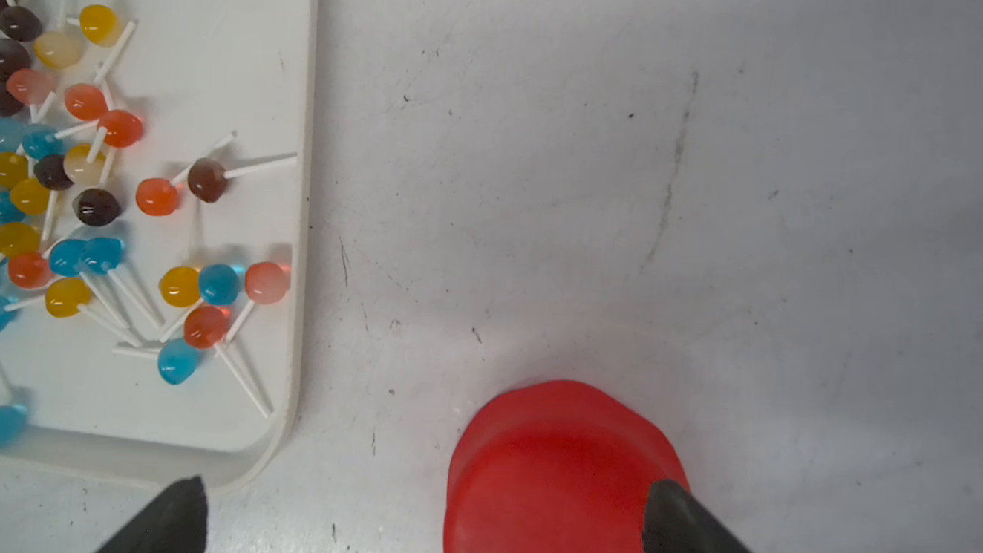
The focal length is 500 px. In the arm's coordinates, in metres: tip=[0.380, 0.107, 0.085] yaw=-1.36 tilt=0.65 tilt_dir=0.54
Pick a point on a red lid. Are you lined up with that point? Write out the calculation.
Red lid: at (559, 459)
Spot straight below the gripper: (466, 441)
Offset right in the image ≈ 0.025 m
Offset up in the image ≈ 0.000 m
Image right, in the arm's axes = (cos(yaw), sin(yaw)) = (cos(-1.36), sin(-1.36)) = (0.209, -0.978)
Image up, in the arm's axes = (-sin(yaw), cos(yaw)) = (0.978, 0.209)
Move = offset right × image right + offset up × image up = 0.025 × (0.209, -0.978) + 0.000 × (0.978, 0.209) = (0.005, -0.024) m
Goal = tip + move = (0.380, 0.107) + (0.005, -0.024) = (0.385, 0.083) m
Length of the move = √(0.005² + (-0.024)²) = 0.025 m
Lined up (within 0.02 m)? 0.025 ≥ 0.02, so no
